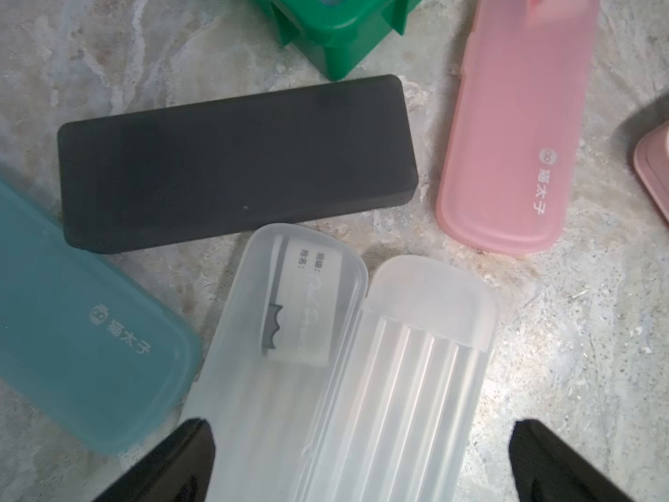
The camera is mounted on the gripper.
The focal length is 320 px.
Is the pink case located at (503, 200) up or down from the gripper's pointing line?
Up.
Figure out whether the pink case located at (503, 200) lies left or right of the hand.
Right.
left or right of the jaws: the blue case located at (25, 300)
Left.
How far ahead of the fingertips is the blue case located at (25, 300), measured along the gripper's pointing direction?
About 8.3 cm.
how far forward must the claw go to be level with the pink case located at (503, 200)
About 12.5 cm.
